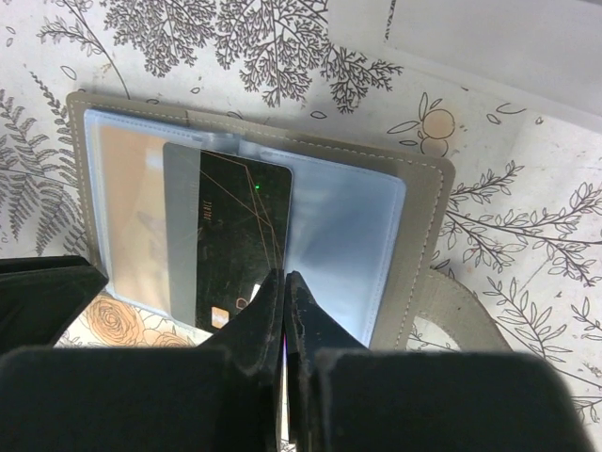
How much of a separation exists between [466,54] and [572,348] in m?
0.12

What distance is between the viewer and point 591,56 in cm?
8.3

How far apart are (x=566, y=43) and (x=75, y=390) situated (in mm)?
101

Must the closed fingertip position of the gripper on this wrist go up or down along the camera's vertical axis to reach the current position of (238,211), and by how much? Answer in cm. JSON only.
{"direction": "up", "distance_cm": 2.6}

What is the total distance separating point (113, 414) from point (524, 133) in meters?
0.14

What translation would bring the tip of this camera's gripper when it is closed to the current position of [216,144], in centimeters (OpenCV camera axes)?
(-2.6, -5.1, 0.4)

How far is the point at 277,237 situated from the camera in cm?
15.8

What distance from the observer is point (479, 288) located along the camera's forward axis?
150mm

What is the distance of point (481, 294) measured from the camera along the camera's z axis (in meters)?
0.15

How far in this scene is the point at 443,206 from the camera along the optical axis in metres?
0.14

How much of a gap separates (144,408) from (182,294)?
16.1 centimetres

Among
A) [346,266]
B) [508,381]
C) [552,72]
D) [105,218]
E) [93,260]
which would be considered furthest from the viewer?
[93,260]

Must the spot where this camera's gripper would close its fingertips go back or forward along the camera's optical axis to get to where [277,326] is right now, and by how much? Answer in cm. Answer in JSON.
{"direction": "back", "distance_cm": 5.4}

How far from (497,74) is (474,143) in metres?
0.04

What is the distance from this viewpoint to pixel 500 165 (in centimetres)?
13.3

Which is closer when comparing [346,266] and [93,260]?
[346,266]

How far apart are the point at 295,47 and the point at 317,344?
10.3cm

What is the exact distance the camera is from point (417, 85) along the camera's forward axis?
13.3 cm

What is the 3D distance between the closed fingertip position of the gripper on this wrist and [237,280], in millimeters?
31

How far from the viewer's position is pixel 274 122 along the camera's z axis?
152mm

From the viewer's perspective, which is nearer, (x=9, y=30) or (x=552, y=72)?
(x=552, y=72)

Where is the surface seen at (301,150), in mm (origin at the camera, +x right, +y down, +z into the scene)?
(0, -27, 147)

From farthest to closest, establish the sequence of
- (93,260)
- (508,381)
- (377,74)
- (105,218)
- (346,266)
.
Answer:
(93,260), (105,218), (346,266), (377,74), (508,381)

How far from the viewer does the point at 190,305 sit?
0.19m

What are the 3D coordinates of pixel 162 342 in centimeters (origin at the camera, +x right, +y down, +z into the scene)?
(-7.5, 6.2, 21.4)

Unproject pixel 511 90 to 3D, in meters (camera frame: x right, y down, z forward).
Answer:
(0.049, -0.032, 0.096)

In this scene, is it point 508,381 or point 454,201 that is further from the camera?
point 454,201
